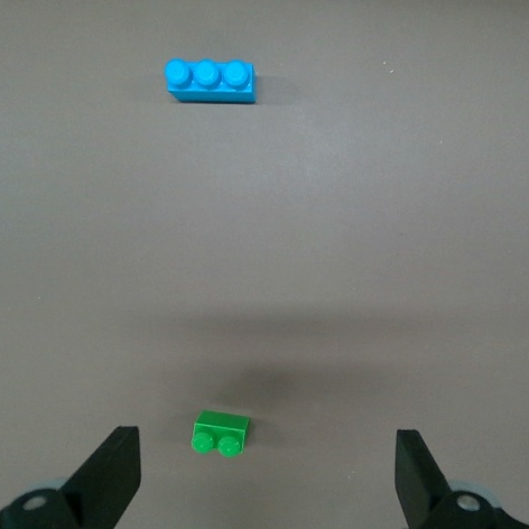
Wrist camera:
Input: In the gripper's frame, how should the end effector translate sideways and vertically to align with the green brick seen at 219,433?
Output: left: 83 millimeters, down: 158 millimeters
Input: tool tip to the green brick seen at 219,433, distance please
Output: around 385 millimeters
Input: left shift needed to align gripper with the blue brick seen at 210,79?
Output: yes
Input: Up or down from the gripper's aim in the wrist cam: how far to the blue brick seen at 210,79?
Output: up: 243 millimeters
